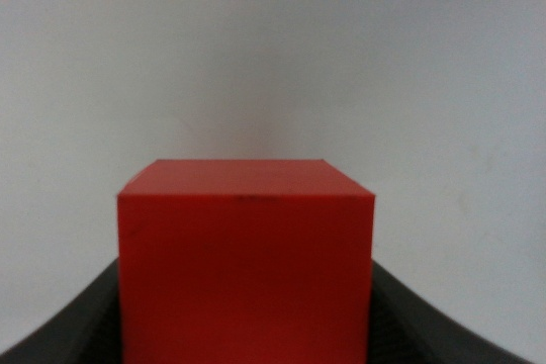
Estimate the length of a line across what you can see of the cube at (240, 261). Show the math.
Actual size ≈ 5.2 cm
Edges: (118, 261), (370, 261)
Size in the image = 370 − 118 = 252 px
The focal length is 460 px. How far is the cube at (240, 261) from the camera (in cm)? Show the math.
Distance = focal length × actual size ÷ size in the image = 460 × 5.2 ÷ 252 = 9.5 cm
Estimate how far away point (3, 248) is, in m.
0.168
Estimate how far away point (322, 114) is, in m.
0.166
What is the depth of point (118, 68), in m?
0.157
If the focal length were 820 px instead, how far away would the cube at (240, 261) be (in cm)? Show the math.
Distance = focal length × actual size ÷ size in the image = 820 × 5.2 ÷ 252 = 16.9 cm
